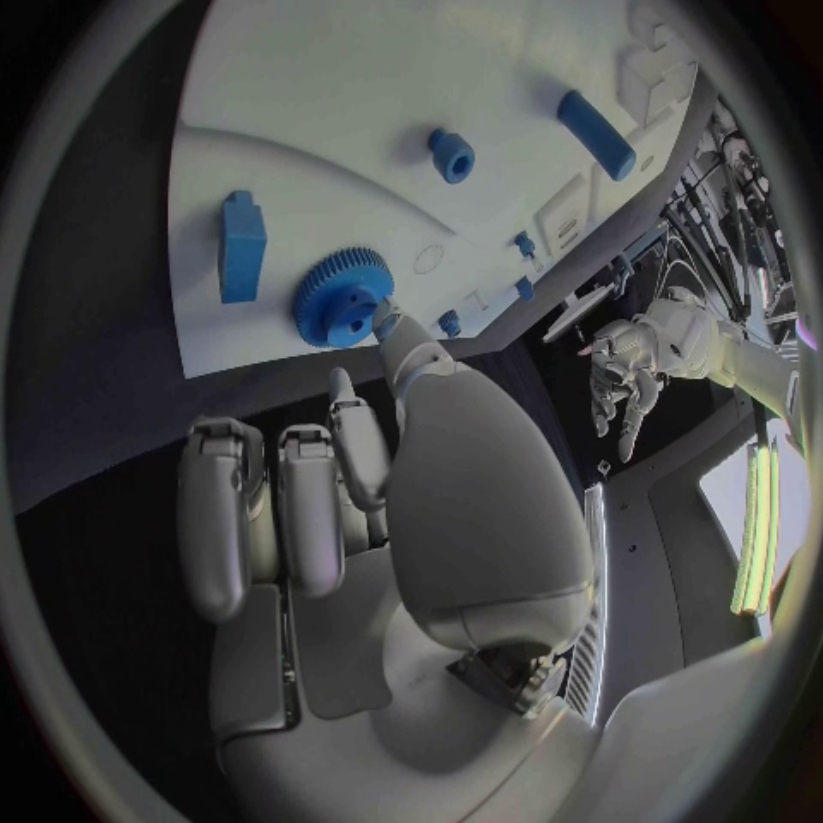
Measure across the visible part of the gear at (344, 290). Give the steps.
Physical span ~ 5.4 cm
Edges: (313, 346), (367, 249)
Span in pixels = sqrt((367 - 313)**2 + (346 - 249)**2) = 111 px
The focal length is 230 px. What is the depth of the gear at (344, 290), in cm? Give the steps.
Distance from the camera = focal length * physical span / span in pixels = 230 * 5.4 / 111 = 11.2 cm
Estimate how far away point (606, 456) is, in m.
2.107
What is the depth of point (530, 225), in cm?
16.0
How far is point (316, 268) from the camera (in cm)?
9.9
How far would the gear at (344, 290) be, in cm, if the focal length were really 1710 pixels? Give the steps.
Distance from the camera = focal length * physical span / span in pixels = 1710 * 5.4 / 111 = 83.2 cm
